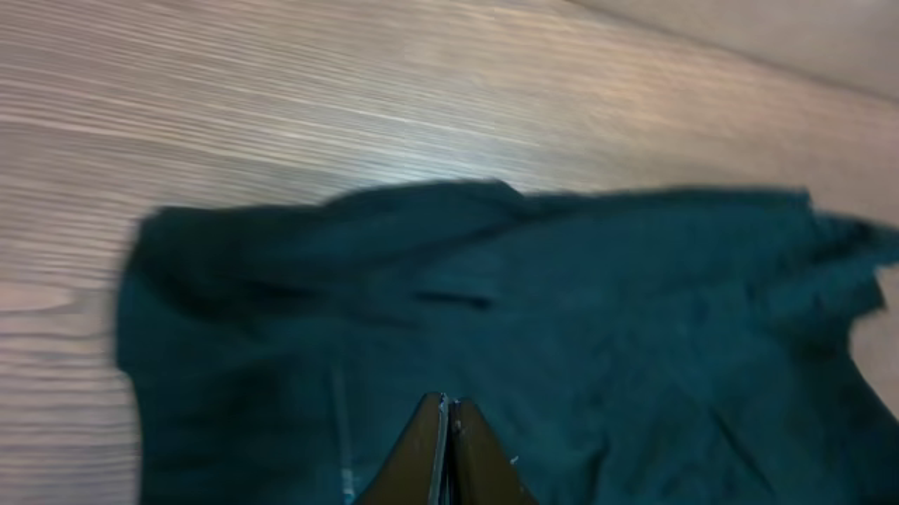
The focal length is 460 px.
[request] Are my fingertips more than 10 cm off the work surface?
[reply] yes
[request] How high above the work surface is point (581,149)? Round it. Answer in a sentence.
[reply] Measured up from the work surface, point (581,149) is at 0 cm.
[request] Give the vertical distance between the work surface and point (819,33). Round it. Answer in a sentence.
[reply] Relative to the work surface, the height of point (819,33) is 4 cm.
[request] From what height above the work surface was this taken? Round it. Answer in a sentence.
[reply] The lens's height over the work surface is 29 cm.
